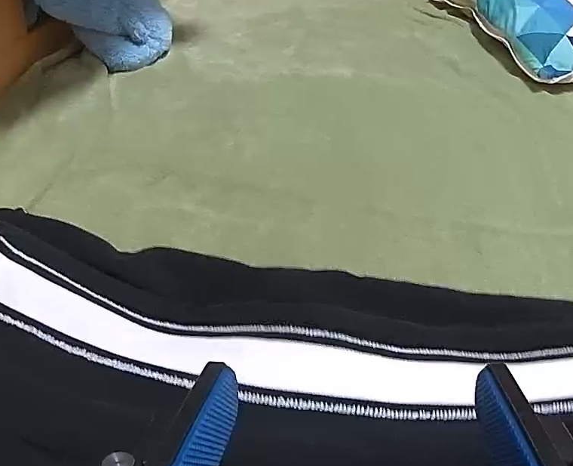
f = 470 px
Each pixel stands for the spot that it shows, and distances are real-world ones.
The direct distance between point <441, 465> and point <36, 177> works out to 39 cm.
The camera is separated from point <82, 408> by 20 cm.
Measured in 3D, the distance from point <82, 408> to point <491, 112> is 48 cm.
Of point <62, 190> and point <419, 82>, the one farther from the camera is point <419, 82>.
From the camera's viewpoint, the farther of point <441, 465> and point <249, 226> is point <249, 226>.
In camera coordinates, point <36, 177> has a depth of 38 cm.
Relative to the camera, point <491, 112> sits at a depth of 47 cm.
